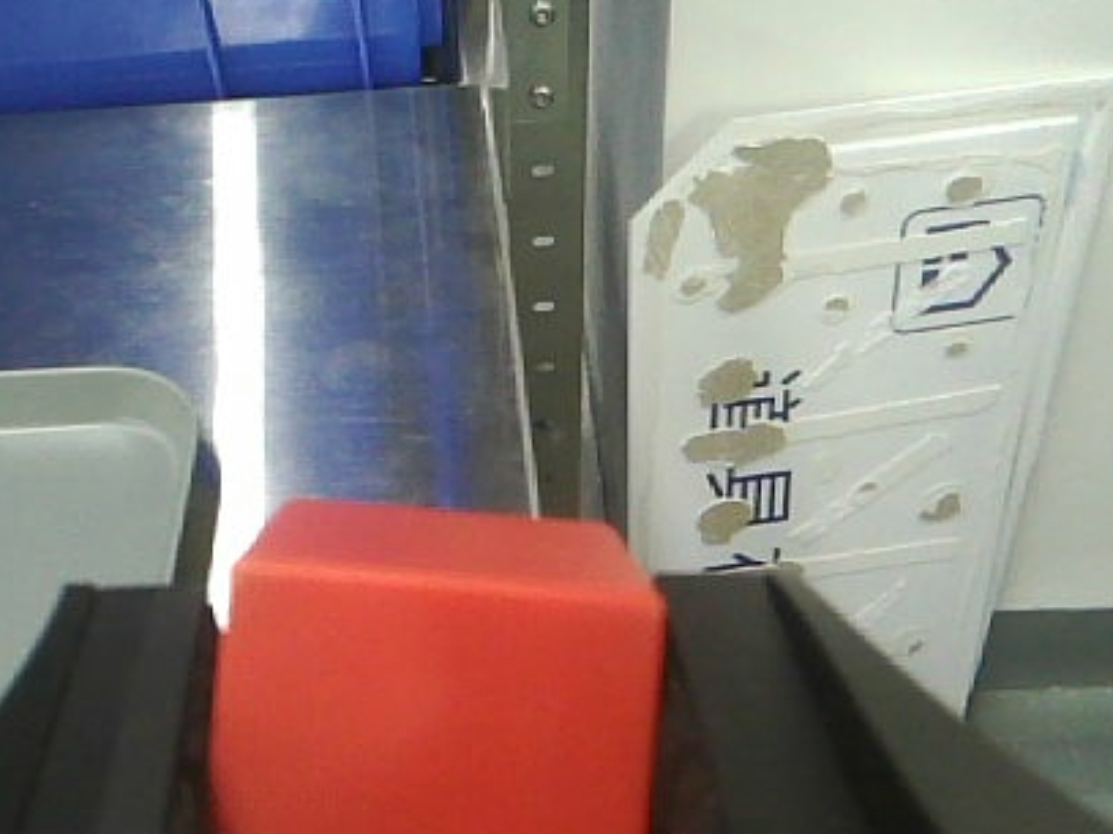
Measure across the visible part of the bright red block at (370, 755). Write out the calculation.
Real span ≈ 3.2 cm
Opposite edges: (208, 743), (654, 778)
Apparent span = √((654 − 208)² + (778 − 743)²) = 447 px
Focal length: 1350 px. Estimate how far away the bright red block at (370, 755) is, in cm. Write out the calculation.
Depth = focal length × real span ÷ apparent span = 1350 × 3.2 ÷ 447 = 9.7 cm
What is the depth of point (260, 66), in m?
0.646
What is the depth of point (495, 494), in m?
0.412
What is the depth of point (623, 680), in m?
0.096
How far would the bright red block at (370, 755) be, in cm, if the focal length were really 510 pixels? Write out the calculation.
Depth = focal length × real span ÷ apparent span = 510 × 3.2 ÷ 447 = 3.7 cm
